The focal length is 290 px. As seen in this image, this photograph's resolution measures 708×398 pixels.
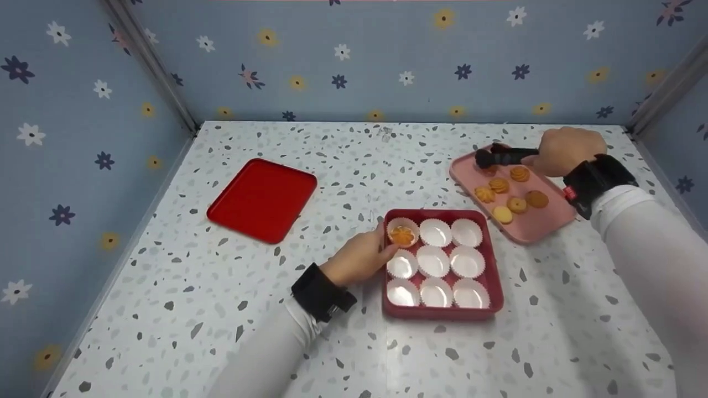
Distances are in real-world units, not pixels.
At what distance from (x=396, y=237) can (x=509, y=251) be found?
214 mm

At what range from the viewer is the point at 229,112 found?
0.806m

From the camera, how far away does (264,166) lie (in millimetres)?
693

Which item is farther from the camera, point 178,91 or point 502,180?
point 178,91

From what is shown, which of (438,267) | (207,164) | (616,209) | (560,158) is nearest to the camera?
(616,209)

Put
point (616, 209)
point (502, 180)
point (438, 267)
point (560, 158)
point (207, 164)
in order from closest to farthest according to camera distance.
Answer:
point (616, 209) < point (560, 158) < point (438, 267) < point (502, 180) < point (207, 164)

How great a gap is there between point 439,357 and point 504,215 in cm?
30.5

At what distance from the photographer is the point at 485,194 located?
24.27 inches

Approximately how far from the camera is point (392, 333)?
47.5 centimetres

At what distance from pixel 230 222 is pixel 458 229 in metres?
0.469

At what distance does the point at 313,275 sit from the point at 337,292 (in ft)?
0.134

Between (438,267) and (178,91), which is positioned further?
(178,91)

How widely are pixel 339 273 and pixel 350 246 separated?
5.2cm

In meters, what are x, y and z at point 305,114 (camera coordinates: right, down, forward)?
(-0.155, -0.244, 0.800)

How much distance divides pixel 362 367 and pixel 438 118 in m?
0.609

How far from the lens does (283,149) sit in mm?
733

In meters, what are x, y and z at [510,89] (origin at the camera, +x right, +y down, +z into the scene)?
(0.364, -0.278, 0.714)

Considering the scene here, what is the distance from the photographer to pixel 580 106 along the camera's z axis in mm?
742

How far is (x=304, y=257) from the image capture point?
0.557m

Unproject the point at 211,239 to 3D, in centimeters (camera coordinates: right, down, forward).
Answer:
(-30.5, 7.4, 59.1)

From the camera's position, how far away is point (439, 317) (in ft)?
1.561

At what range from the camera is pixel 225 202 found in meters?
0.631

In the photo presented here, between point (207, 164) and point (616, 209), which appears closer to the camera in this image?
point (616, 209)
